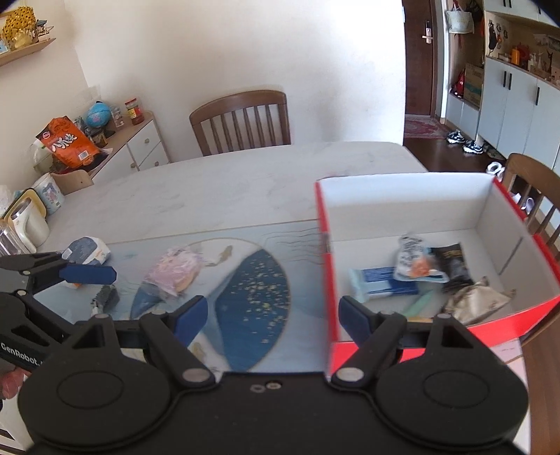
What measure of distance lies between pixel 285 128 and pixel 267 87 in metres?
0.221

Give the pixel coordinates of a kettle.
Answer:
(28, 224)

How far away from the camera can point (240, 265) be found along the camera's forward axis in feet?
1.265

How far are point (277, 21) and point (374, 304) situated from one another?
1175 millimetres

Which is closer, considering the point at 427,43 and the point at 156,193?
the point at 156,193

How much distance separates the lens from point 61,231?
0.577 meters

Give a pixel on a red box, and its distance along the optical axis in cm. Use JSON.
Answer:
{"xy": [410, 206], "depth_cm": 33.3}

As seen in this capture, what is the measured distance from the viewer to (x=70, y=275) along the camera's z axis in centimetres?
17.9

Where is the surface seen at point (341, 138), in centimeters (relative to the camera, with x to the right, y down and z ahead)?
(34.8, -52.2, 125.3)

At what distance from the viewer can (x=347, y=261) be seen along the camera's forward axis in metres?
0.354

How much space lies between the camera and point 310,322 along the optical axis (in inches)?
11.94

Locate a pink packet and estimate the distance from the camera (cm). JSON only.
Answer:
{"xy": [175, 269], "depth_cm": 34.5}

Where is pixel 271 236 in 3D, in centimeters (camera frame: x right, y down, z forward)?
(-0.5, -0.6, 42.0)

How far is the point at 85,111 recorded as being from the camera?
1008 millimetres

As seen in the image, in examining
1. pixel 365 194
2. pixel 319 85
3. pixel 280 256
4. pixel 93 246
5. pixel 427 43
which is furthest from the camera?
pixel 427 43

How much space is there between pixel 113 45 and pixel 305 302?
1.459m

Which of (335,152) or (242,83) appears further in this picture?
(242,83)

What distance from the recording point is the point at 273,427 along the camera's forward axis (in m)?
0.040

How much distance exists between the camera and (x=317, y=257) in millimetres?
373

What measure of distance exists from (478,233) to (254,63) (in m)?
1.121

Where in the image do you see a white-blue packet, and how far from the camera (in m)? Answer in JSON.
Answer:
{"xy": [86, 248], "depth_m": 0.423}
